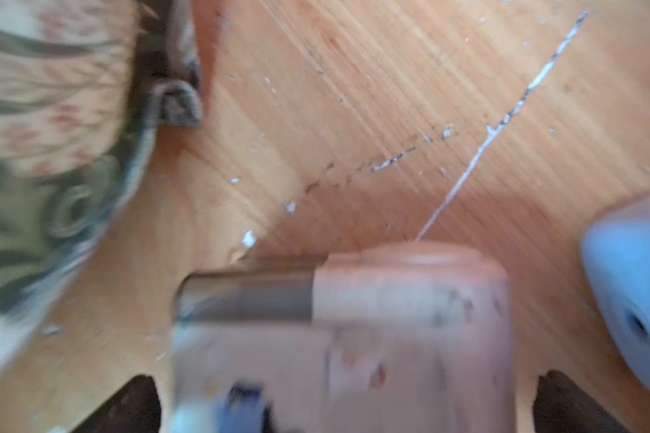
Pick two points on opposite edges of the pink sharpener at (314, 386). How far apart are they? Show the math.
Actual size ~ 7.8 cm
Edge pixels: (173, 386), (514, 386)
Size in pixels = 514 - 173 = 341 px
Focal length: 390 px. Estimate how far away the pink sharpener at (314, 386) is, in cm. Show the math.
Depth = focal length * actual size / size in pixels = 390 * 7.8 / 341 = 8.9 cm
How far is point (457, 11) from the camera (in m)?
0.15
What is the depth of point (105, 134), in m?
0.10
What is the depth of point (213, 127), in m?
0.15
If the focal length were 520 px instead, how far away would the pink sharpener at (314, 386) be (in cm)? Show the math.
Depth = focal length * actual size / size in pixels = 520 * 7.8 / 341 = 11.9 cm
